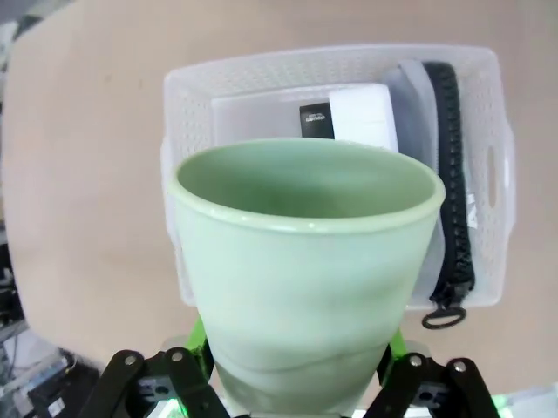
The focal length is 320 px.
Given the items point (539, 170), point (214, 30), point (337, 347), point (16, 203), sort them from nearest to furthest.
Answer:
1. point (337, 347)
2. point (539, 170)
3. point (214, 30)
4. point (16, 203)

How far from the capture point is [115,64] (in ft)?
1.22

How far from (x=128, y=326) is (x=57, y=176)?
281mm

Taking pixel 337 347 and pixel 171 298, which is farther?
pixel 171 298

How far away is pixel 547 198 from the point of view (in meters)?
0.23

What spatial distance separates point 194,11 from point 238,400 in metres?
0.39

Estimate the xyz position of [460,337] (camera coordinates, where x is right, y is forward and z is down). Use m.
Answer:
(0.202, 0.286, 0.128)

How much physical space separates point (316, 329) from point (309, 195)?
0.06 m

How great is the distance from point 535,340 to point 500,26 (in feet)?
1.12

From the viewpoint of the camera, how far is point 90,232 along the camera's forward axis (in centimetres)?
44.2

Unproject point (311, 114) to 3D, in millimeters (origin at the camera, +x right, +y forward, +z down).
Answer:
(30, 244, -84)

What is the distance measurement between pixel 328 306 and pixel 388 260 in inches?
0.66

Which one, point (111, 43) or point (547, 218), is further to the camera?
point (111, 43)

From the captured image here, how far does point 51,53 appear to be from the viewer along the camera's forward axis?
42.3 cm

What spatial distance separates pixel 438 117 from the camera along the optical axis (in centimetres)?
20.7

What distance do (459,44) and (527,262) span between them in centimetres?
22.6

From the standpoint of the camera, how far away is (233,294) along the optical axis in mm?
73

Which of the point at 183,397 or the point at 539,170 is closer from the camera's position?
the point at 183,397

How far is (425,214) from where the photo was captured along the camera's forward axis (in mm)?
64

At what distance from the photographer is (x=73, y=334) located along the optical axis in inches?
20.63

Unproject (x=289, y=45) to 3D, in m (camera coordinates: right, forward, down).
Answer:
(0.015, 0.292, -0.177)

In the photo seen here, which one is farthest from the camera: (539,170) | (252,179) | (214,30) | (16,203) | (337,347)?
(16,203)

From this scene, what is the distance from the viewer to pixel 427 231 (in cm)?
6.8
